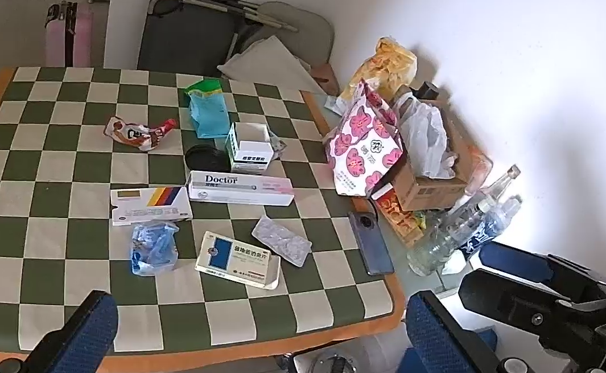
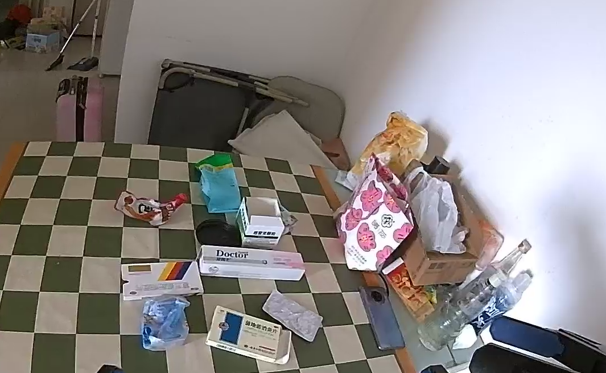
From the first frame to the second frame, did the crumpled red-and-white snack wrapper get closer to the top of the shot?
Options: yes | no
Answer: no
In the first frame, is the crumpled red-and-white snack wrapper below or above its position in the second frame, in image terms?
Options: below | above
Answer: above
